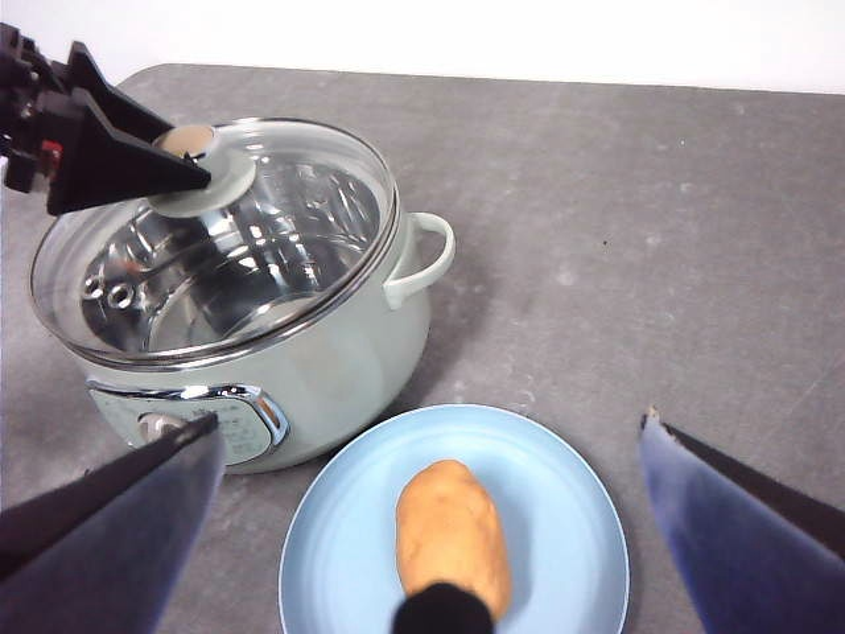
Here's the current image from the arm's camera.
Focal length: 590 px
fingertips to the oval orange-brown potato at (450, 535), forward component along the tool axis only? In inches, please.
5.4in

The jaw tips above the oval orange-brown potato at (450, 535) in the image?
yes

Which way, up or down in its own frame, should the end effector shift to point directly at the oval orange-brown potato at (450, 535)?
down

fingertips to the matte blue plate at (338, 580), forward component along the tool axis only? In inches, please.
6.5in

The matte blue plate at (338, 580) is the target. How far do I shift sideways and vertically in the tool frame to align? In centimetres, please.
left 5.7cm, then down 20.8cm

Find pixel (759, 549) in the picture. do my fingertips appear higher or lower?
higher

